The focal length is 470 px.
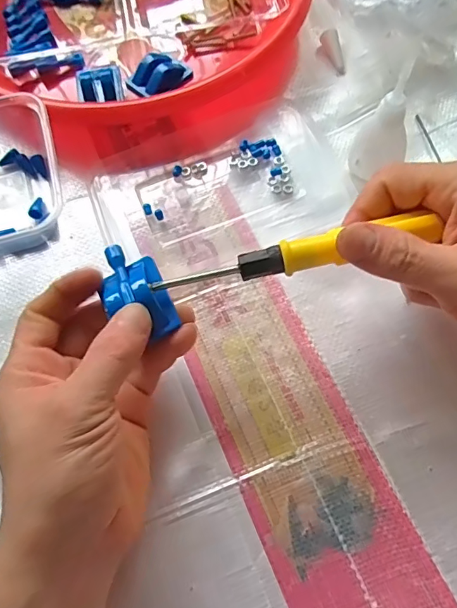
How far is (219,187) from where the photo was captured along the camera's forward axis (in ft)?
1.09

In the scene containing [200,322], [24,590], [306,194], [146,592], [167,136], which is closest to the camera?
[24,590]

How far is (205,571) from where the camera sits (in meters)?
0.24

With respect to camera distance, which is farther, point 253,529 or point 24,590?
point 253,529

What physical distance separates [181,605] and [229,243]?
20.6 centimetres

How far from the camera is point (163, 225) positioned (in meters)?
0.32

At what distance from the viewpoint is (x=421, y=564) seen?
0.765 feet

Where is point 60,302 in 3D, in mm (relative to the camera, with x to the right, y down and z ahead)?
(-89, -1, 251)

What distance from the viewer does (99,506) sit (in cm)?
19.7

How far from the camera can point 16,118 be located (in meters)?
0.34

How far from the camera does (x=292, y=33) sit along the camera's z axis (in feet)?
1.23

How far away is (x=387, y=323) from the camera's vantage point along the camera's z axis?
0.29 metres

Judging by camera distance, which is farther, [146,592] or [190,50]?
[190,50]

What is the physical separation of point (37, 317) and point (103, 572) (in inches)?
4.90

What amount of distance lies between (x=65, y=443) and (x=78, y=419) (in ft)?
0.04

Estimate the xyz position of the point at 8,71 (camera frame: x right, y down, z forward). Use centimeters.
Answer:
(-17.3, -18.4, 37.3)

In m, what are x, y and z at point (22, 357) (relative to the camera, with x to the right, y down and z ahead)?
(-0.100, 0.026, 0.231)

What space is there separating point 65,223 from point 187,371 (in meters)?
0.14

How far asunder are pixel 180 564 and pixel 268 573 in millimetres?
45

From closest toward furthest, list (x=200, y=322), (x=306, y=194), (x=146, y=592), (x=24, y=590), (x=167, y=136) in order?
1. (x=24, y=590)
2. (x=146, y=592)
3. (x=200, y=322)
4. (x=306, y=194)
5. (x=167, y=136)

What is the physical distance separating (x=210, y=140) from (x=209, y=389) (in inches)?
7.48

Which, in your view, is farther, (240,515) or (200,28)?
(200,28)

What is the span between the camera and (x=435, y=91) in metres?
0.37
